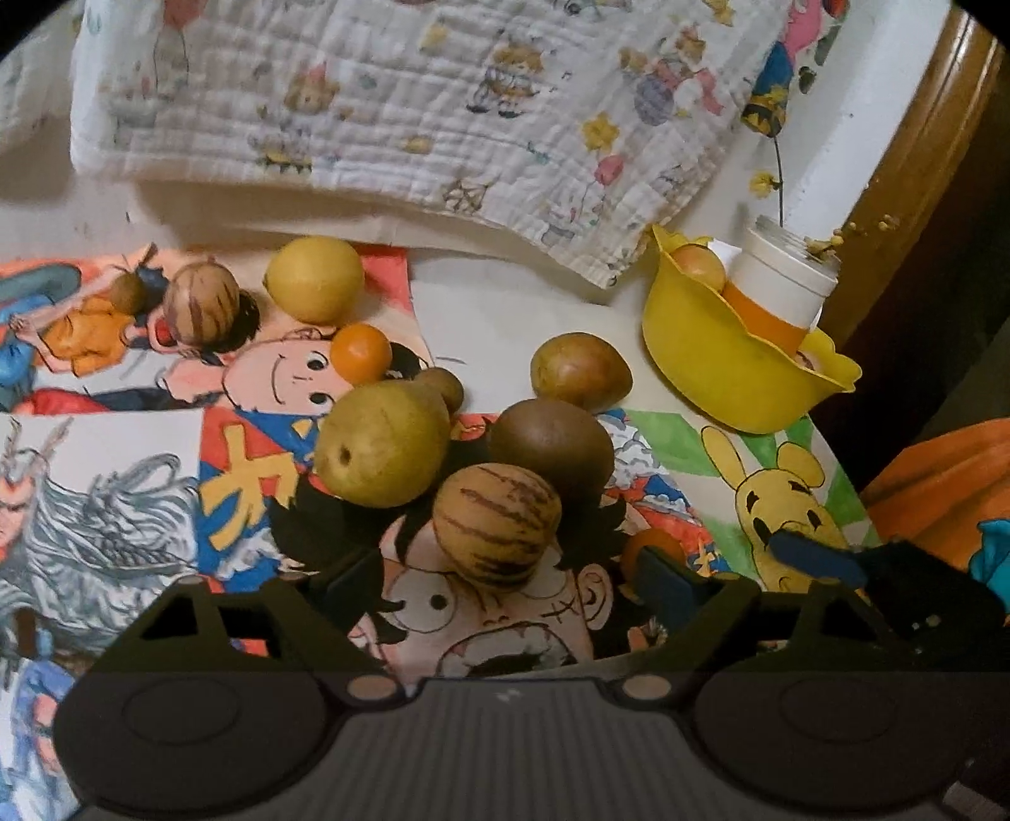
### Would shifting the green pear at [378, 444] to the right, in the camera's view, reduce its clearance from the brown kiwi-like fruit at [550, 448]?
A. no
B. yes
B.

### Cutting the photo along a vertical line between the brown kiwi-like fruit at [550, 448] and the green pear at [378, 444], which half, left or right, would the brown kiwi-like fruit at [550, 448] end up in?
A. left
B. right
B.

### Coming at the lemon at [314, 278] from the side opposite the brown pear at [579, 372]: is that the right or left in the camera image?
A. right
B. left
B.

### To decrease the gap between the striped melon at [497, 523] and the lemon at [314, 278] by moving only the striped melon at [497, 523], do I sweep it right or left in the image?
A. right
B. left
B.

### Which would a tape measure from the camera show a smaller reading for, the green pear at [378, 444] or the brown pear at [579, 372]?
A. the green pear
B. the brown pear
A.

